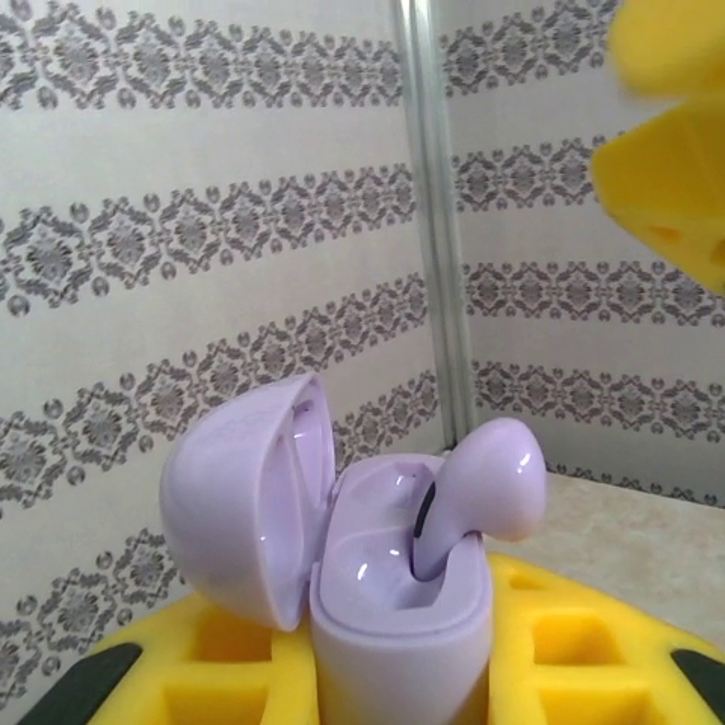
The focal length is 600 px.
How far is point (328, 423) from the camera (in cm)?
9.6
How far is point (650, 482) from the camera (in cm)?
71.0
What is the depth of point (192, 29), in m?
0.493
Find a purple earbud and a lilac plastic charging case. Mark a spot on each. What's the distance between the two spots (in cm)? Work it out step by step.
Purple earbud: at (487, 490), depth ≈ 7.8 cm
Lilac plastic charging case: at (265, 535), depth ≈ 6.2 cm
Offset in the image plane ≈ 2.6 cm
Depth offset = 7.8 - 6.2 = 1.6 cm
Straight-line distance = √(offset in the image plane² + depth offset²) = √(2.6² + 1.6²) = 3.1 cm
